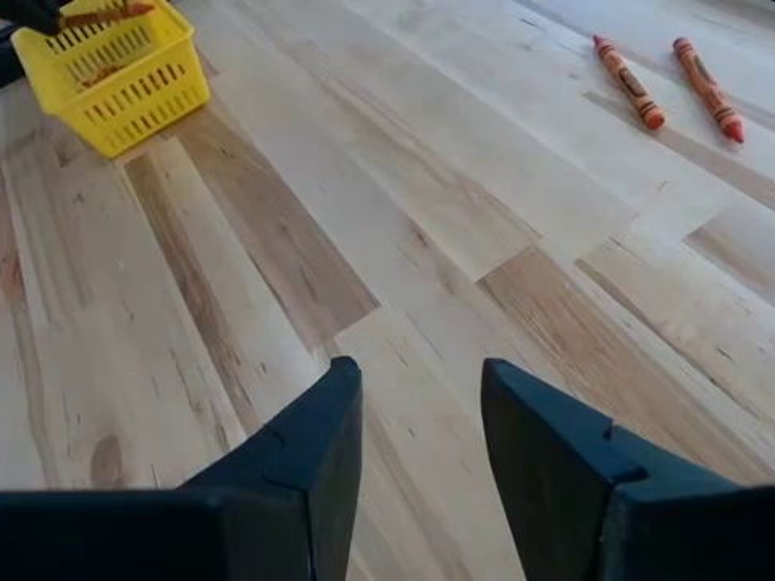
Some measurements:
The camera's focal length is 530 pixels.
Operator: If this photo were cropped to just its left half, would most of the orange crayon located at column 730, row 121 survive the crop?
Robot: no
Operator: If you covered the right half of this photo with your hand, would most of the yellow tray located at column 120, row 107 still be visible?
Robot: yes
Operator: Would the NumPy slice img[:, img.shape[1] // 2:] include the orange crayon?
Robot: yes
